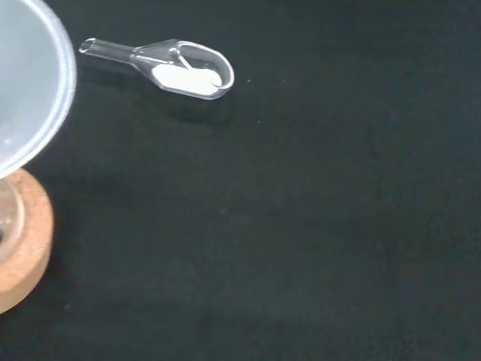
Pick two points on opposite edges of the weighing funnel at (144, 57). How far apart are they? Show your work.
True size ≈ 10.9 cm
Endpoints: (83, 42), (233, 80)
Size in the image = √((233 - 83)² + (80 - 42)²) = 155 px
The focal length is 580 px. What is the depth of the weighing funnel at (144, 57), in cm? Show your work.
Depth = focal length · true size / size in the image = 580 · 10.9 / 155 = 40.8 cm
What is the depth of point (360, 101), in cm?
44.0
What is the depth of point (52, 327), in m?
0.301
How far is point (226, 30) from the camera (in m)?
0.450
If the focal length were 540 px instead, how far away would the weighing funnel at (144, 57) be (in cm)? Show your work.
Depth = focal length · true size / size in the image = 540 · 10.9 / 155 = 38.0 cm
